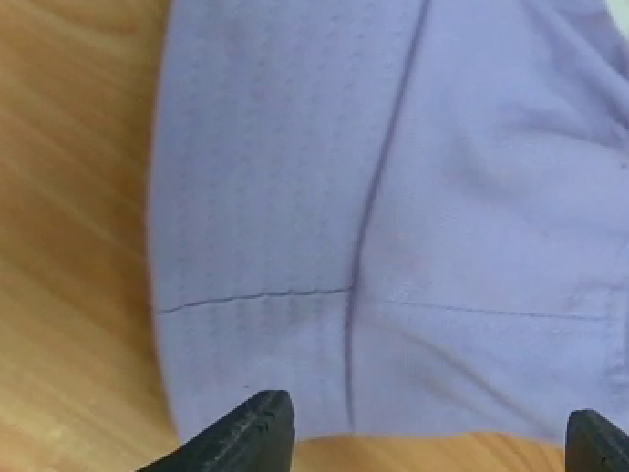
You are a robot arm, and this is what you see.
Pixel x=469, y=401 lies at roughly 21.0 cm from the camera.
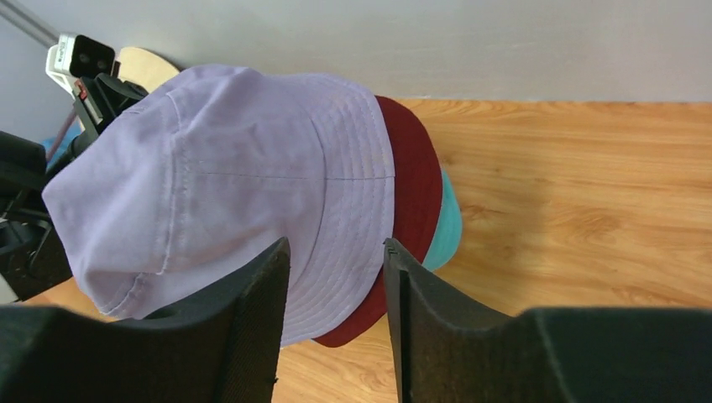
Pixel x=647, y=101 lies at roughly 36.4 cm from the camera.
